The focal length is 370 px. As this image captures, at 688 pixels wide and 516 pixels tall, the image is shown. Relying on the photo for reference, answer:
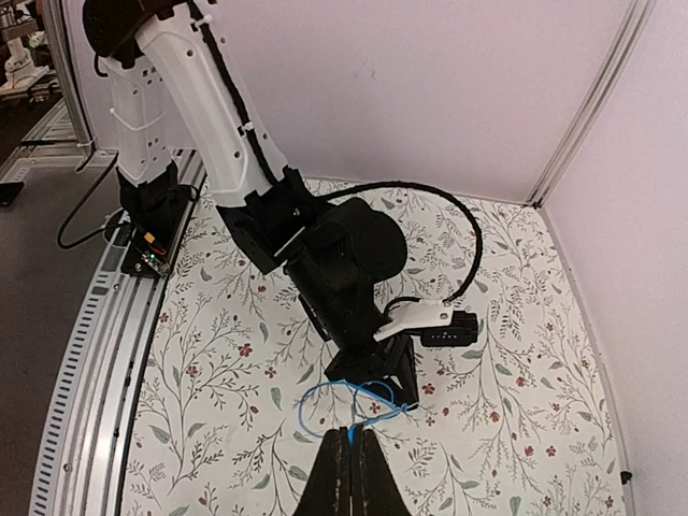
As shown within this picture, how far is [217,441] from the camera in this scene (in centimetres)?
38.2

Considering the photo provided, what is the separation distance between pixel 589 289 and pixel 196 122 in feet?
2.277

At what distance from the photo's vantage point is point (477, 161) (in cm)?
72.2

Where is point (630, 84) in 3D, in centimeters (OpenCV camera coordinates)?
(51.6, -30.9, 47.3)

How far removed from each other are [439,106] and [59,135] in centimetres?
89.7

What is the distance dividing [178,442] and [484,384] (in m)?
0.413

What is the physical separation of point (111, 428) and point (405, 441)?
374 mm

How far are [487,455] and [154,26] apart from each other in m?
0.583

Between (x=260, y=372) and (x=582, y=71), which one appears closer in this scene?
(x=260, y=372)

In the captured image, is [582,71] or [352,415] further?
[582,71]

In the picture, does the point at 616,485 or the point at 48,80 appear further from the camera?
the point at 48,80

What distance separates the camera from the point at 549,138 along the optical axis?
663 mm

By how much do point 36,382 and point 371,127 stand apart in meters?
0.708

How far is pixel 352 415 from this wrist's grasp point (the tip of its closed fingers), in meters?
0.365

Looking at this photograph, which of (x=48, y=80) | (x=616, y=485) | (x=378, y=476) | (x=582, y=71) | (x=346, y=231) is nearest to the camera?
(x=378, y=476)

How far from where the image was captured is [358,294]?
33.3 centimetres

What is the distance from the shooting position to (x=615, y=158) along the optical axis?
532 millimetres

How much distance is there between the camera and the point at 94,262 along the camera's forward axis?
0.500 m

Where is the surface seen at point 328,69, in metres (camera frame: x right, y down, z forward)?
(-0.029, -0.319, 0.574)

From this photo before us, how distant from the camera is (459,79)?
581 mm

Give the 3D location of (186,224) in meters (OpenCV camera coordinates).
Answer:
(-0.268, -0.052, 0.578)

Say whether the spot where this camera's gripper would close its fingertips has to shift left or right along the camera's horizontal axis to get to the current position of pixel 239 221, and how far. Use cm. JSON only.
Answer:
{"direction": "left", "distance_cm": 9.6}

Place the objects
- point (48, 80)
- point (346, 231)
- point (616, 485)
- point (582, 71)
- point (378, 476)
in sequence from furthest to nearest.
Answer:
point (48, 80)
point (582, 71)
point (616, 485)
point (346, 231)
point (378, 476)

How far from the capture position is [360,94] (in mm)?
612

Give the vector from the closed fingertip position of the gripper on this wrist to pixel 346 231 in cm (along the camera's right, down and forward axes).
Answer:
(0.0, -7.0, 18.3)

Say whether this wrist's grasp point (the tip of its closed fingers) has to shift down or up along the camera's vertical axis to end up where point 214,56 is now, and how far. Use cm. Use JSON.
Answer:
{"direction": "up", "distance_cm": 21.0}

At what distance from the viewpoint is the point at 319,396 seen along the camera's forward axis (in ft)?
1.435
